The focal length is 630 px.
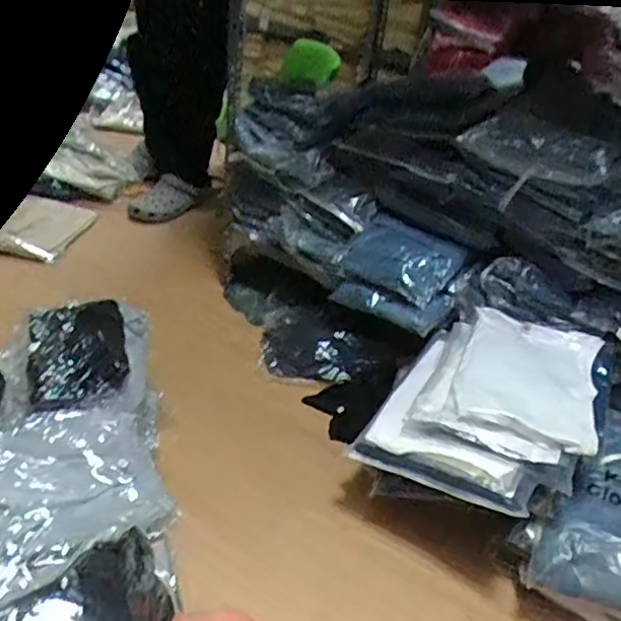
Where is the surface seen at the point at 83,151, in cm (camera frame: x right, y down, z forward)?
(-62.9, -44.0, 175.4)

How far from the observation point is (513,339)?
1.044 metres

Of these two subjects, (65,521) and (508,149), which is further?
(508,149)

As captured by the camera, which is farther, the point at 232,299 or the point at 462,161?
the point at 232,299

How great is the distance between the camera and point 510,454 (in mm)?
879

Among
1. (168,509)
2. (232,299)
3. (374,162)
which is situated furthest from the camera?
(232,299)

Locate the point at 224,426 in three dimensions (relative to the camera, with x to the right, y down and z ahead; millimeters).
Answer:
(-156, 211, 1150)

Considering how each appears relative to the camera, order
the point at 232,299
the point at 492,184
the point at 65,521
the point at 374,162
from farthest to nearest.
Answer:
the point at 232,299 → the point at 374,162 → the point at 492,184 → the point at 65,521

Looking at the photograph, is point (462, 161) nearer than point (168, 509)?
No

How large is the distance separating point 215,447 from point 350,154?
602 millimetres

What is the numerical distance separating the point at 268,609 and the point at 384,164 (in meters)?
0.773

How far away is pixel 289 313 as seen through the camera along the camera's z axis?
53.04 inches

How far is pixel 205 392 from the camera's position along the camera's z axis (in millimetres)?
1224

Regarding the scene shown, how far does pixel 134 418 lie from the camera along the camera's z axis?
0.935 meters

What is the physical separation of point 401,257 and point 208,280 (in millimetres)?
497

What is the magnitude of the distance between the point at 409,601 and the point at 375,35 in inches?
54.01

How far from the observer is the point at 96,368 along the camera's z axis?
920mm

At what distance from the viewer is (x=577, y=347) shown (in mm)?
1048

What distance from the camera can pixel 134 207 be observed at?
1673 millimetres

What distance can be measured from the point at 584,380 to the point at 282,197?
0.664 metres

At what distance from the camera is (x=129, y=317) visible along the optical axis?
3.502ft

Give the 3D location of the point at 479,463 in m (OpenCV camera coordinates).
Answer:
(0.236, 0.213, 0.884)

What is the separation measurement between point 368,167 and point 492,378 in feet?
1.614
